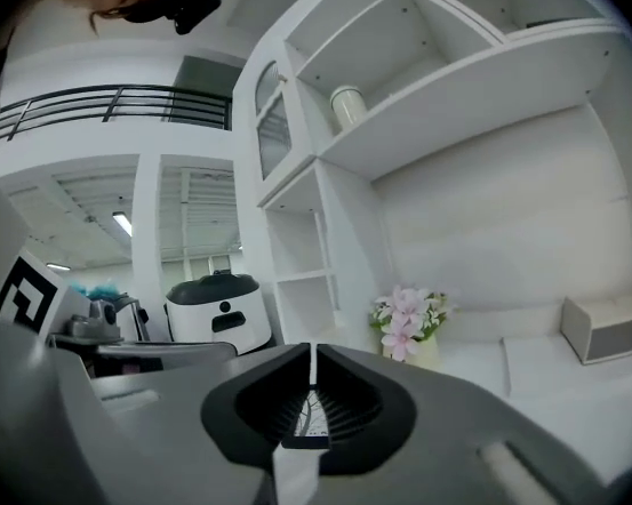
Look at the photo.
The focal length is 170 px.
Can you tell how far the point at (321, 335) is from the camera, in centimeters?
Looks like 58.7 cm.
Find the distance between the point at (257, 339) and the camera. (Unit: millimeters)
Its depth is about 798 mm.
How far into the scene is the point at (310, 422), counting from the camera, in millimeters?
Somewhere near 217 mm.
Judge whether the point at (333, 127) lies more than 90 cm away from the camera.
no
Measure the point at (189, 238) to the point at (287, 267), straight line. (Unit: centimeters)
They're about 444.0 cm apart.
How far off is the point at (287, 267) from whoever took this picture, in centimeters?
That's 56.2 cm.
